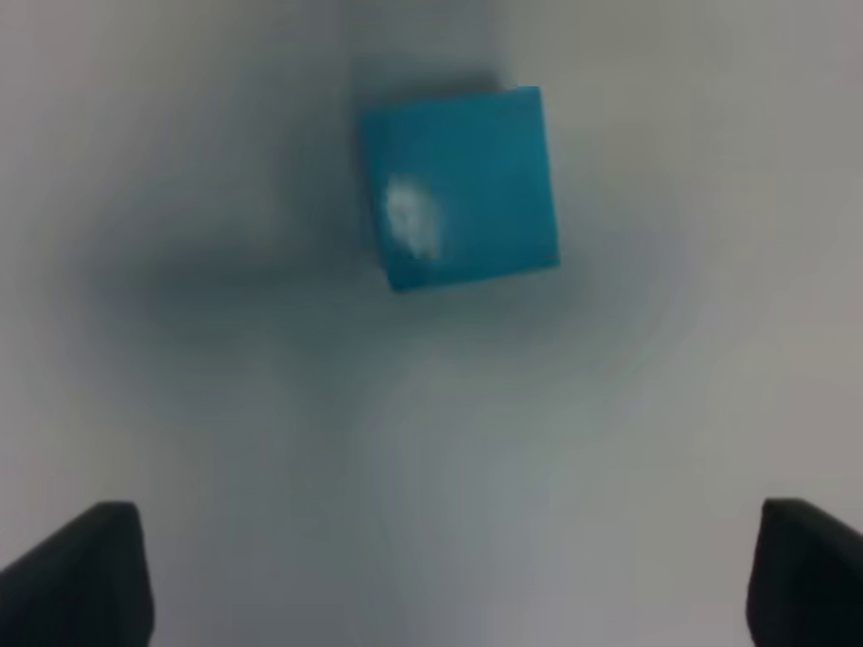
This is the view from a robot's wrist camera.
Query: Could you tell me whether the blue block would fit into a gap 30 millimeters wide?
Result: No
